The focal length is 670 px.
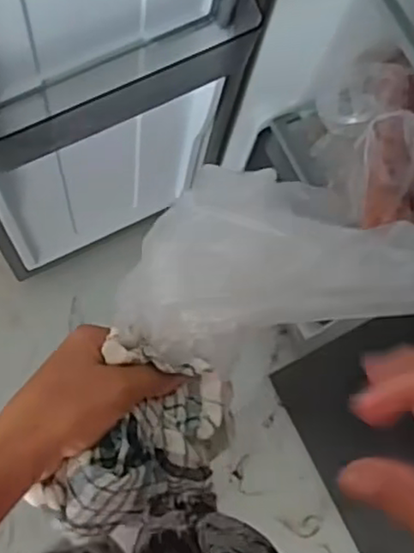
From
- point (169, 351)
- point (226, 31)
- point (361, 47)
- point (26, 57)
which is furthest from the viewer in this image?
point (361, 47)

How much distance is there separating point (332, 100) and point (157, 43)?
0.355m

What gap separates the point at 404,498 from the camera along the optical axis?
11.56 inches

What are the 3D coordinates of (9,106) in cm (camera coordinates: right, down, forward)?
(-20.6, -17.8, 67.8)

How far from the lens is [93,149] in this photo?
1.083 m

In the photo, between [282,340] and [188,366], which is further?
[282,340]

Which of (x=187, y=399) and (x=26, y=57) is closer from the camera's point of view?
(x=187, y=399)

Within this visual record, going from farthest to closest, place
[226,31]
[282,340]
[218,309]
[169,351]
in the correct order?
[282,340] → [226,31] → [169,351] → [218,309]

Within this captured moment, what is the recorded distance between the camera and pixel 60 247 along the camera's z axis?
1.169m

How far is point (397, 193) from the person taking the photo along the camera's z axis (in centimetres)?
98.0

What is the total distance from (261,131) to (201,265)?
784mm

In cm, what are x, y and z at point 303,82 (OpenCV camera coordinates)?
(14.1, -28.8, 101.2)

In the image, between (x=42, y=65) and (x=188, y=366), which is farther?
(x=42, y=65)

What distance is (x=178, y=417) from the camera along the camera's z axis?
1.303 feet

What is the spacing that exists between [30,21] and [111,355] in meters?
0.376

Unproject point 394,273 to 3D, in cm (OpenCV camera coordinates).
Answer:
(9.1, -0.2, 34.3)

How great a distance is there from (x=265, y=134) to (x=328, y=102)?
0.443 feet

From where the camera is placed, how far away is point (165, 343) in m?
0.379

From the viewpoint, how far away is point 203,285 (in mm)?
351

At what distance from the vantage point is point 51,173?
106.8cm

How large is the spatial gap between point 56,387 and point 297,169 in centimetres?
80.7

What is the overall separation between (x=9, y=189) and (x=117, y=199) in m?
0.283

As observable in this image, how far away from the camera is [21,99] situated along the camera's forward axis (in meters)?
0.683
